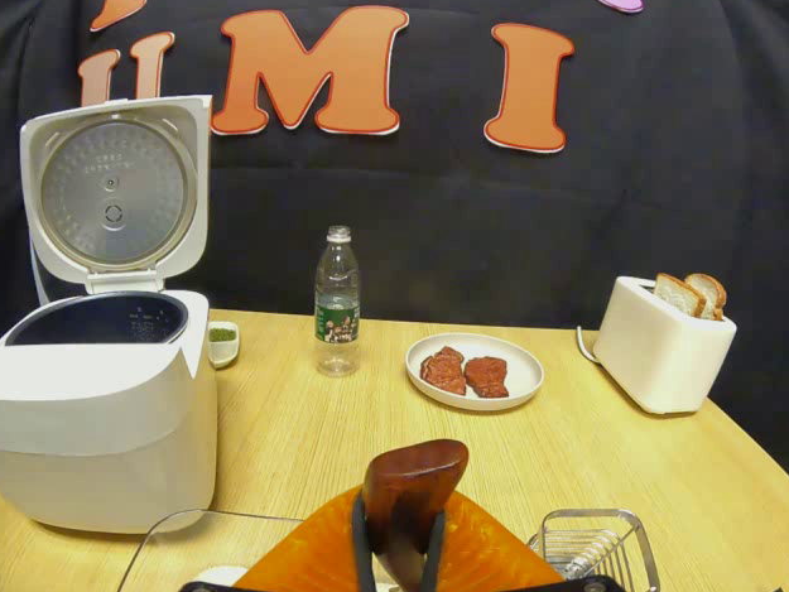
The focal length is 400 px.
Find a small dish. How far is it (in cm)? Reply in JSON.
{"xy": [475, 346], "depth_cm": 65.5}
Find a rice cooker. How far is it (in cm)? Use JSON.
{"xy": [77, 405], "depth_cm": 17.7}
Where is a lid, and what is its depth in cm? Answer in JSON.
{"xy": [116, 153], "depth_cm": 32.5}
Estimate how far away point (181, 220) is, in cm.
40.1
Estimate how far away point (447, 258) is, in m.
0.762
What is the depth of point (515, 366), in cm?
59.7
